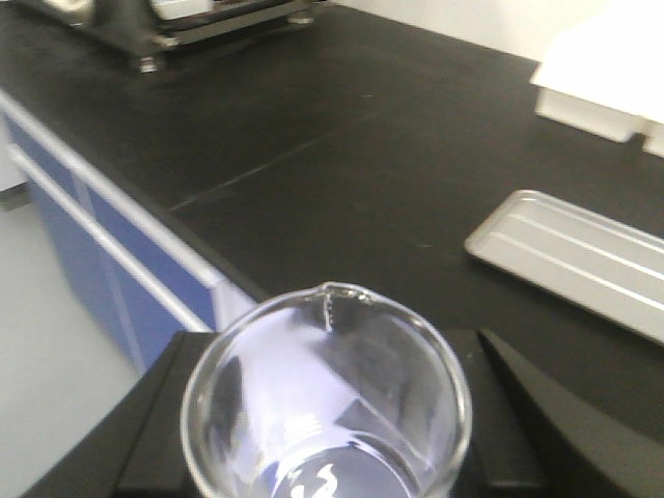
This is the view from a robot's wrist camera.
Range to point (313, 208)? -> The camera is 23.2 inches from point (313, 208).
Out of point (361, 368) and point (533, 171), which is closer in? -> Point (361, 368) sits closer.
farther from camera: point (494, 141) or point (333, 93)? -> Looks like point (333, 93).
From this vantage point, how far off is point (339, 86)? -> 33.8 inches or so.
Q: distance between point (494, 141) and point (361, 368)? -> My estimate is 25.8 inches.
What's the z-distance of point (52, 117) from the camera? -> Around 29.9 inches.
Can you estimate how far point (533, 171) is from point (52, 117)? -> Looks like 26.7 inches.
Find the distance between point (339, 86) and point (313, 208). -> ~13.6 inches
